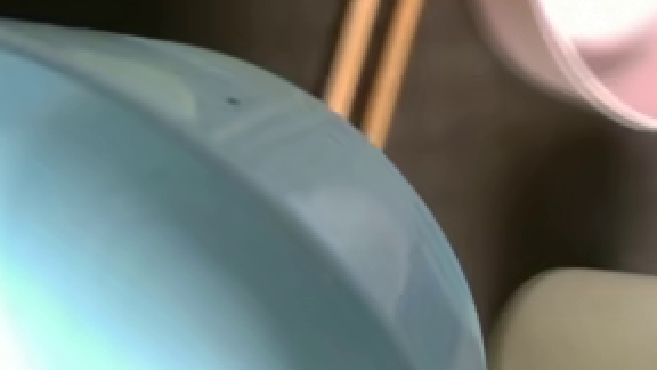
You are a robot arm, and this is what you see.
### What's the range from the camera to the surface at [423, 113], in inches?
9.0 in.

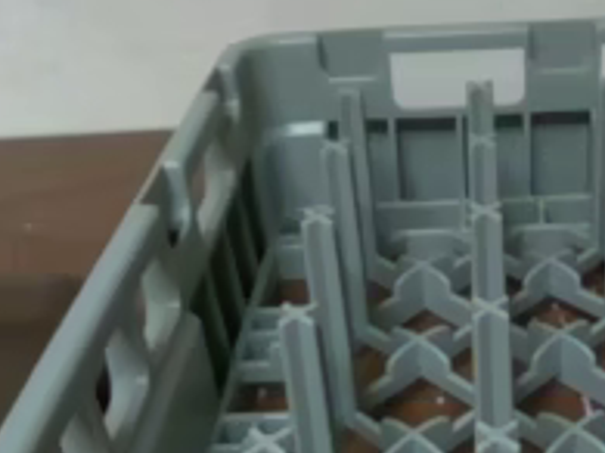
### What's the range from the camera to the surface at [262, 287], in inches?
17.2 in.

